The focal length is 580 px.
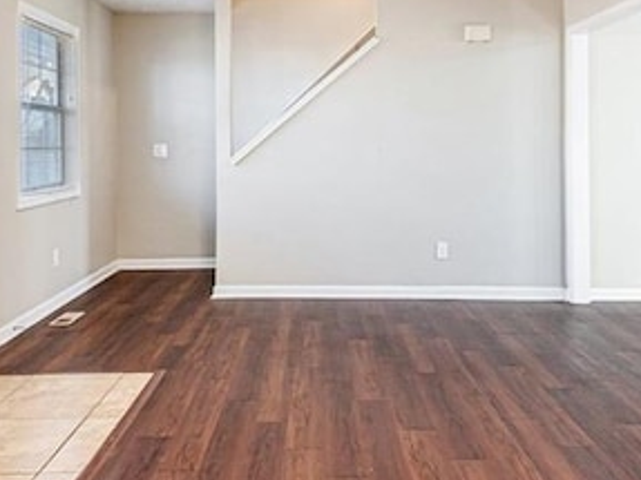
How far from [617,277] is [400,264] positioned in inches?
67.1

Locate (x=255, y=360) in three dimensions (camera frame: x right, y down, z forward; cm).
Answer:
(-37, 65, 346)

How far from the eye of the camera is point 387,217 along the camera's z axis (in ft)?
15.7

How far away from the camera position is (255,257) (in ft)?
15.9

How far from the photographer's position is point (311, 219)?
4.79 m

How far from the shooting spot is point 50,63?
14.5 ft

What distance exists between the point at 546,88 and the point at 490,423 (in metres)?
2.94

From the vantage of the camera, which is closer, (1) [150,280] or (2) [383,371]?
(2) [383,371]

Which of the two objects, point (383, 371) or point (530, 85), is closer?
point (383, 371)

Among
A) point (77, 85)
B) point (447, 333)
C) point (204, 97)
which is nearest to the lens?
point (447, 333)

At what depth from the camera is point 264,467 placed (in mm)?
2353

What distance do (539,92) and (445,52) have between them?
82 cm

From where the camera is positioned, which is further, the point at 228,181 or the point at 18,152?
the point at 228,181

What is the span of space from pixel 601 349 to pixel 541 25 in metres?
2.50

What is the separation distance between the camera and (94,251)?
5.29 meters

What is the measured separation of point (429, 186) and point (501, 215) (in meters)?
0.62

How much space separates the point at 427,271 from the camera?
483cm

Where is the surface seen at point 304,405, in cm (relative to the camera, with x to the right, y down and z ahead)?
(-7, 74, 289)

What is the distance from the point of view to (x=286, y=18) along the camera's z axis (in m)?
5.80

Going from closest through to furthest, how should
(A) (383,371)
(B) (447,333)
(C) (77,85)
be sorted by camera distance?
(A) (383,371), (B) (447,333), (C) (77,85)

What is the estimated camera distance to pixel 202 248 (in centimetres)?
590

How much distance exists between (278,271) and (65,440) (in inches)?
97.2

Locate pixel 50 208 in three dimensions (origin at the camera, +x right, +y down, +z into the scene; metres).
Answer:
(-1.99, -0.26, 4.31)
